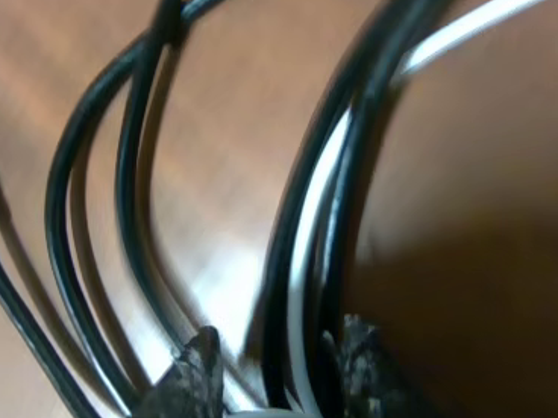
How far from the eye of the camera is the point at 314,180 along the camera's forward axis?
9.5 cm

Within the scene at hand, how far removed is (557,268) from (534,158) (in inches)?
0.76

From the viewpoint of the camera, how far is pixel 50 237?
0.376 feet

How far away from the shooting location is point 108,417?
116 millimetres

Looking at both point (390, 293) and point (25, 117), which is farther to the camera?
point (25, 117)

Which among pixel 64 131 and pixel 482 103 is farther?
pixel 64 131

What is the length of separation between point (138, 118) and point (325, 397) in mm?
70

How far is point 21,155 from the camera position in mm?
122

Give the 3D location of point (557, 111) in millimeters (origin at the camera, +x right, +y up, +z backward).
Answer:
(47, 17, -83)

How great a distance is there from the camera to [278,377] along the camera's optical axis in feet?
0.325

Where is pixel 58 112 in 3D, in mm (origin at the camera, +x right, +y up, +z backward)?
(-53, 23, -118)

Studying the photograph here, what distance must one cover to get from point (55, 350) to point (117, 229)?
3.4 cm

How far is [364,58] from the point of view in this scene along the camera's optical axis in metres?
0.090

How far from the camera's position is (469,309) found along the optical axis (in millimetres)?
89

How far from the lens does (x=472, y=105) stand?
0.287 ft

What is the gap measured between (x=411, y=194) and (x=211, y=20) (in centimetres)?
5.5

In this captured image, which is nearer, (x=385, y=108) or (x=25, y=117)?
(x=385, y=108)

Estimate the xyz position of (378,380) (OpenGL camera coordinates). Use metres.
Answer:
(0.014, -0.025, -0.072)

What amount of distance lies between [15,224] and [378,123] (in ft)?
0.304

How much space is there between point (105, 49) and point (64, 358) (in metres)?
0.075

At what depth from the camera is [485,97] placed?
8.7 centimetres
